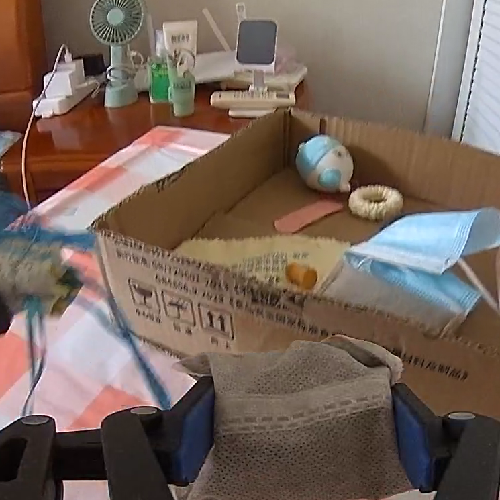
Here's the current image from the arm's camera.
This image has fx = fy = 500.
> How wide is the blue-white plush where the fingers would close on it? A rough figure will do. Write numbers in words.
five centimetres
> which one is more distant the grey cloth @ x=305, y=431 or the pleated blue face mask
the pleated blue face mask
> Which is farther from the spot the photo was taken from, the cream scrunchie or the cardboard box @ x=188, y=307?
the cream scrunchie
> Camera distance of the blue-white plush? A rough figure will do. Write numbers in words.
forty-one centimetres
